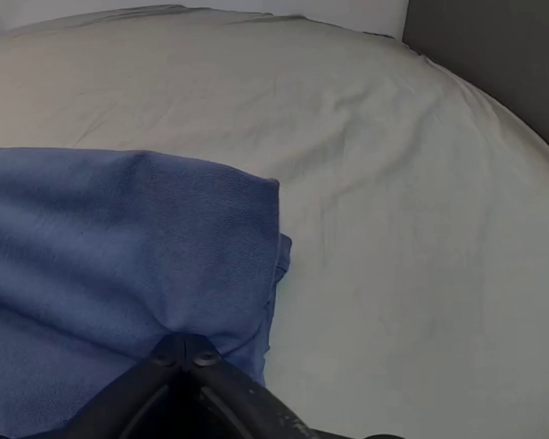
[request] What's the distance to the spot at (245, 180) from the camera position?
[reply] Estimated at 11.7 cm.
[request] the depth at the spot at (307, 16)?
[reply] It's 111.9 cm away.
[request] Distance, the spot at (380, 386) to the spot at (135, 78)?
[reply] Around 39.4 cm.
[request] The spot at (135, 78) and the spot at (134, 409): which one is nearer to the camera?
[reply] The spot at (134, 409) is closer to the camera.
